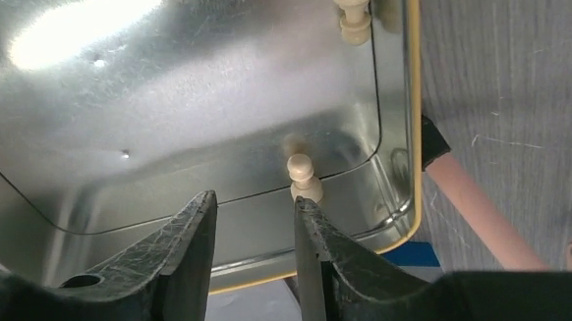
[request] Compute the distance along the gripper's forward axis from the finger tips to the pink rod at pixel (493, 229).
[reply] 0.8 cm
[request] lateral offset of the pink rod at pixel (493, 229) from the gripper fingers?
A. right: 10.2 cm B. left: 10.2 cm
[reply] A.
